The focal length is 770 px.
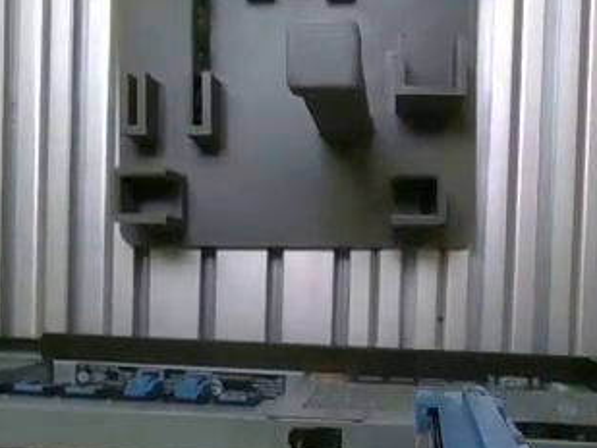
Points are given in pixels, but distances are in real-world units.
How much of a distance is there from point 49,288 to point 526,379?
0.912 ft

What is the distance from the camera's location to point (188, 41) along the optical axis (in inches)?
18.40

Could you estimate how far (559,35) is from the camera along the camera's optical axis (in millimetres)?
454

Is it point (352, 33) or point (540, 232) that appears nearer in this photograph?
point (352, 33)

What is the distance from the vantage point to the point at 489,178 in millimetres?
447

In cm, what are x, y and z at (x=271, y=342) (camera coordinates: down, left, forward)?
(7.0, 1.5, 45.0)

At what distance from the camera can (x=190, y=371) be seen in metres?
0.43

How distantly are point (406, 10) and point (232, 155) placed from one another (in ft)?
0.43

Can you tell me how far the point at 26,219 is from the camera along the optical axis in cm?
47.3

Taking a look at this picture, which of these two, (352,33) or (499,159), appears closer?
(352,33)

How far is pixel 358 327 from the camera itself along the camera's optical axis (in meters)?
0.45

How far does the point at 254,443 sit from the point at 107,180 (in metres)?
0.24

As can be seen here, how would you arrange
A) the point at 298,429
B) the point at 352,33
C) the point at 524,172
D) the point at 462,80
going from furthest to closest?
the point at 524,172 > the point at 462,80 > the point at 352,33 > the point at 298,429

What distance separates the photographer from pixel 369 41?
45.6 centimetres

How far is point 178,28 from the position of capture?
46.9 cm

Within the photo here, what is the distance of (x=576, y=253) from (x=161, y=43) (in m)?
0.27

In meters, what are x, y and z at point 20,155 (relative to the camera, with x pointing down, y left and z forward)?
(-0.038, 0.159, 0.478)

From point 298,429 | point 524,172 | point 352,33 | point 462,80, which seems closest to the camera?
point 298,429

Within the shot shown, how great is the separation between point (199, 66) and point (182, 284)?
0.406ft

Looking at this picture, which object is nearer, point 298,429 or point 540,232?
point 298,429

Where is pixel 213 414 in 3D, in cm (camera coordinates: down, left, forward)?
(7.1, 3.1, 28.5)

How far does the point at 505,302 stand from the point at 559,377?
0.06 meters

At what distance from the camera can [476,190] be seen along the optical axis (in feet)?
1.46
